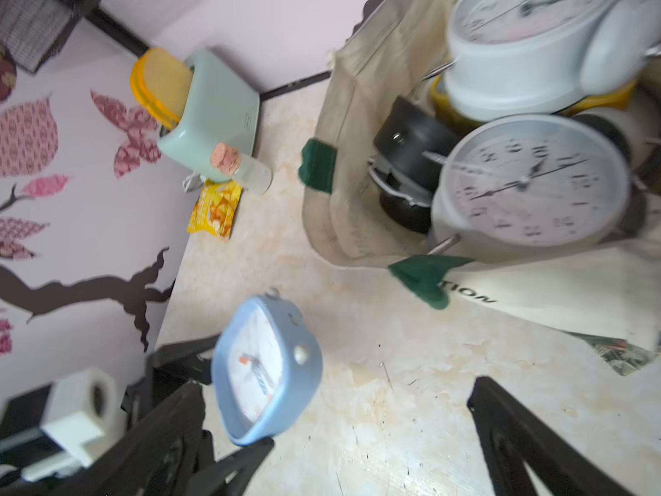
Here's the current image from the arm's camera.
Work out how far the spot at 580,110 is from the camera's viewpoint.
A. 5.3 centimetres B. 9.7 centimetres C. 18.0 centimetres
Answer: C. 18.0 centimetres
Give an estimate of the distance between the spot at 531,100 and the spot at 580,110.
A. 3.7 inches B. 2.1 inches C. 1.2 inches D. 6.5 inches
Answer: C. 1.2 inches
